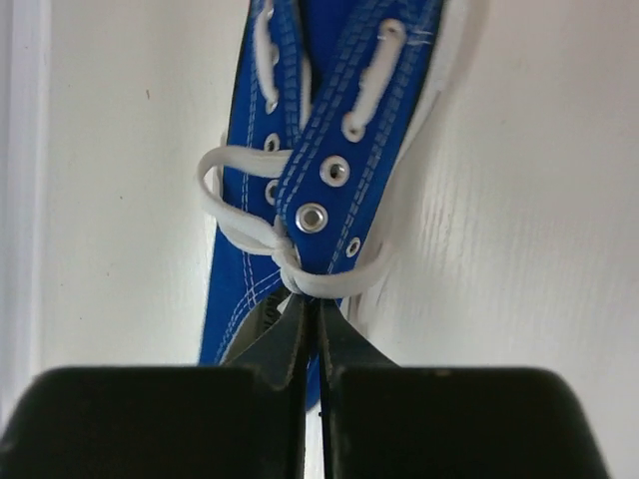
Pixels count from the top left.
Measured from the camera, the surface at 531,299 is 20 centimetres away.
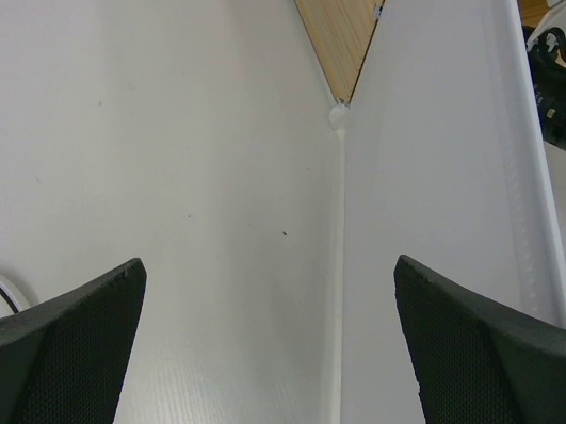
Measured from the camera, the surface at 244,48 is 53 centimetres away.
